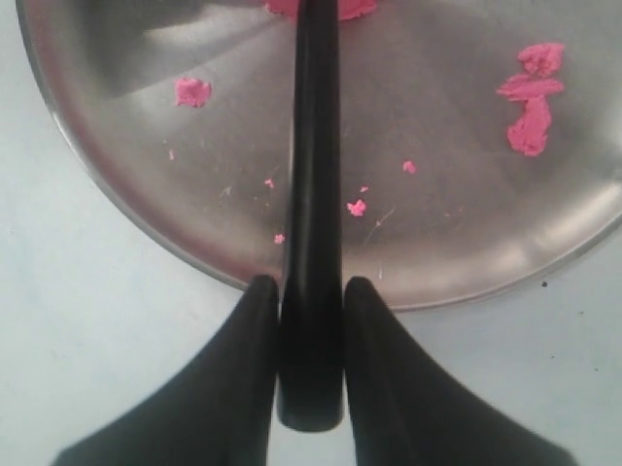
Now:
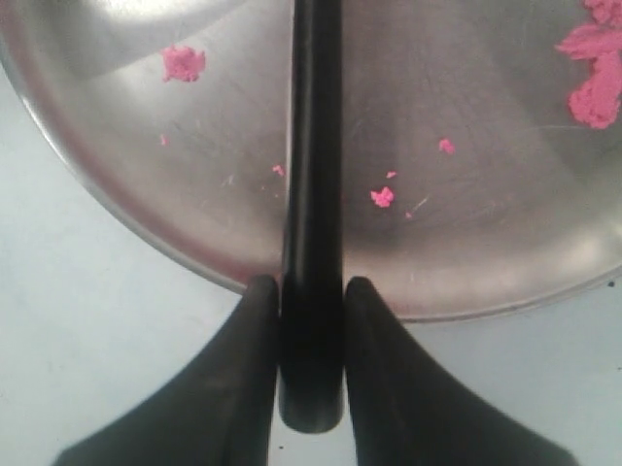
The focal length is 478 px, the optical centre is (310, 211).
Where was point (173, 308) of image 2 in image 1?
[175, 305]
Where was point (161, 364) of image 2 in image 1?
[162, 356]
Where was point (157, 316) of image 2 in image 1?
[161, 312]
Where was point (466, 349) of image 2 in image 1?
[426, 345]
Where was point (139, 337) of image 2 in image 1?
[143, 331]
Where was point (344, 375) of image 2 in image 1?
on the gripper
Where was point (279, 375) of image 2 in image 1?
on the gripper
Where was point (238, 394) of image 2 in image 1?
on the gripper
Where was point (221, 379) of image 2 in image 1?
on the gripper
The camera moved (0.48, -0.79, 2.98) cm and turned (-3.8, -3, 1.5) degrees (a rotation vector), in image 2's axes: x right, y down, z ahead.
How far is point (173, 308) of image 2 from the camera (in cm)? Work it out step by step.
Same point in image 1: (175, 305)
Lens distortion: small
Corrected for the turn = (175, 305) rotated by (3.8, 3, -1.5) degrees = (205, 275)
Shift in y = 275 − 308 = -33 px
Pixels from centre = 275 − 211 = 64 px
Depth = (focal length × move down − pixels from centre × move ahead) / shift = (478 × (-0.79) − 64 × 2.98) / (-33) = (-377.62 − 190.72) / (-33) = -568.34 / (-33) = 17.2 cm
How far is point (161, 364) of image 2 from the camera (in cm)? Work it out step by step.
Same point in image 1: (162, 356)
Lens distortion: small
Corrected for the turn = (162, 356) rotated by (3.8, 3, -1.5) degrees = (195, 324)
Shift in y = 324 − 364 = -40 px
Pixels from centre = 324 − 211 = 113 px
Depth = (focal length × move down − pixels from centre × move ahead) / shift = (478 × (-0.79) − 113 × 2.98) / (-40) = (-377.62 − 336.74) / (-40) = -714.36 / (-40) = 17.9 cm
